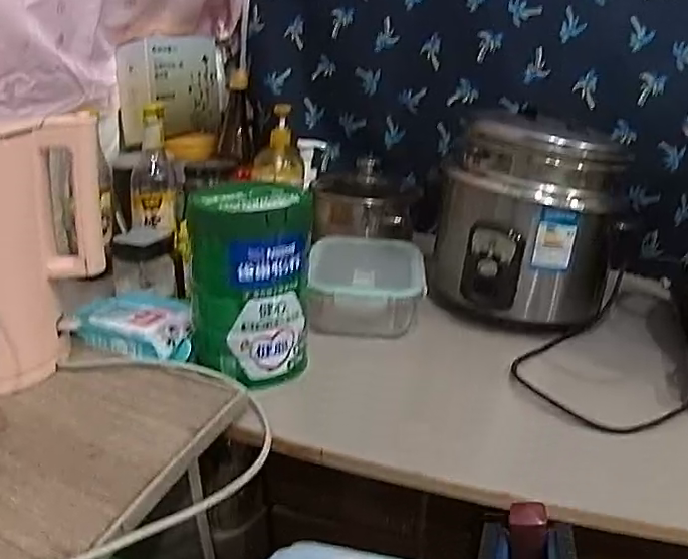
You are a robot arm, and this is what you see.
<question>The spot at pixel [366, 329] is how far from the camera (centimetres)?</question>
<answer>About 73.3 cm.</answer>
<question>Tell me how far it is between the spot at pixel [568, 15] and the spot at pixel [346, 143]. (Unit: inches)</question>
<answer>17.9 in</answer>
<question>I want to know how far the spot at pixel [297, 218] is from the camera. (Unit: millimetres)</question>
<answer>Looks like 589 mm.</answer>
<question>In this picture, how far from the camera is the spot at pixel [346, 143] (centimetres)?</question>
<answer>The spot at pixel [346, 143] sits about 112.9 cm away.</answer>
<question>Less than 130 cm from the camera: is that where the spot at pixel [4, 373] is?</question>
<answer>yes</answer>
